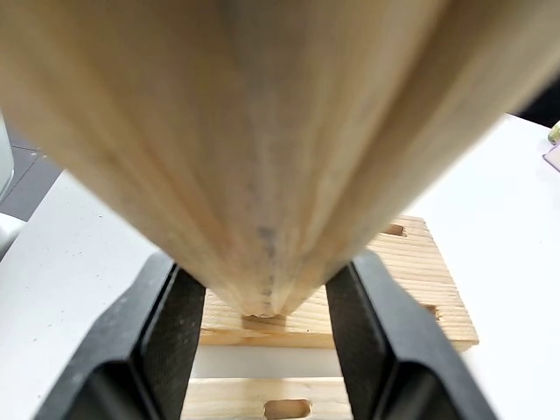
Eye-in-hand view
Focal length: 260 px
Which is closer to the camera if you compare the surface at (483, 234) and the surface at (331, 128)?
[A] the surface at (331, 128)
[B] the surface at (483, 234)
A
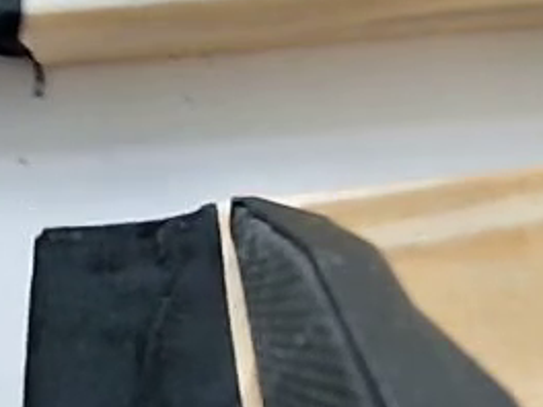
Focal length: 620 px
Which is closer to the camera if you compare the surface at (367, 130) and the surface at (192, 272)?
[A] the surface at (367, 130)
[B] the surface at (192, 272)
B
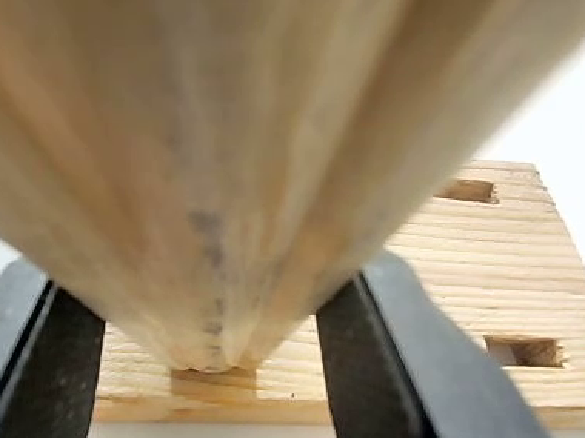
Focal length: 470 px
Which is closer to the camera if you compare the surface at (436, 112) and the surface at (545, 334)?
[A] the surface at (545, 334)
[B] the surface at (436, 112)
B
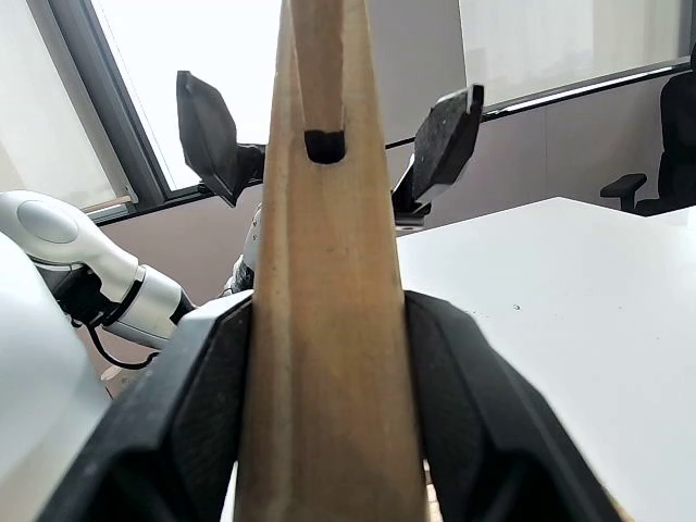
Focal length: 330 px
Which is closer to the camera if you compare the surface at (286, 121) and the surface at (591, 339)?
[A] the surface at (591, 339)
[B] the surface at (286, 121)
B
